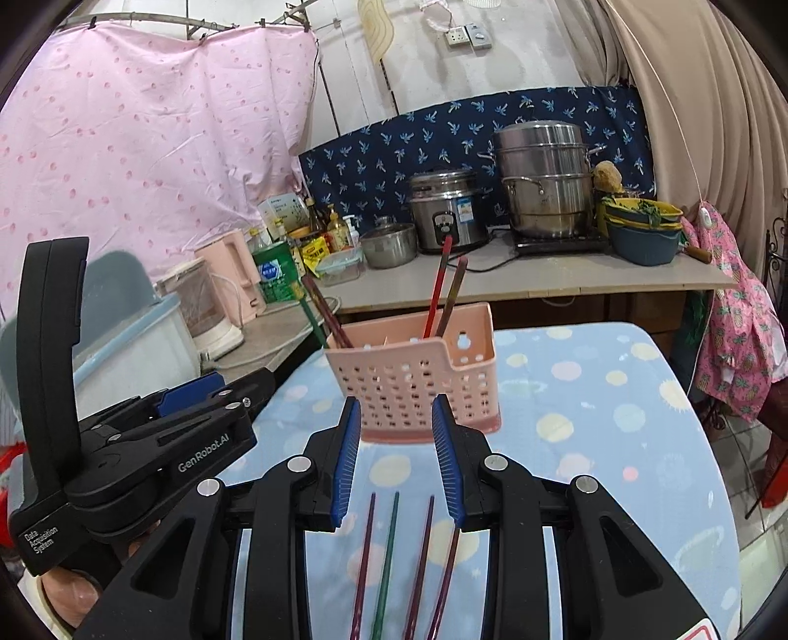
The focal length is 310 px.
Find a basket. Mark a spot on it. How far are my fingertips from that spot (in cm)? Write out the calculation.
Where the fingertips would meet: at (398, 415), depth ≈ 12.9 cm
Basket: at (395, 372), depth ≈ 31.8 cm
Ahead = object depth - fingertip depth = 31.8 - 12.9 = 18.9 cm
Right of the fingertips ≈ -0.2 cm
Down from the fingertips ≈ 0.7 cm
Straight-line distance = √(ahead² + right² + down²) = √(18.9² + (-0.2)² + 0.7²) = 18.9 cm
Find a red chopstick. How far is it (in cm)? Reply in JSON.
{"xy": [368, 536], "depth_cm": 26.1}
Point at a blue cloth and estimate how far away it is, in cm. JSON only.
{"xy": [359, 172], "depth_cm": 114.1}
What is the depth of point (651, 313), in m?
0.601
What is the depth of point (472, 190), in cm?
85.2
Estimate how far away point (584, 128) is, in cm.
76.6
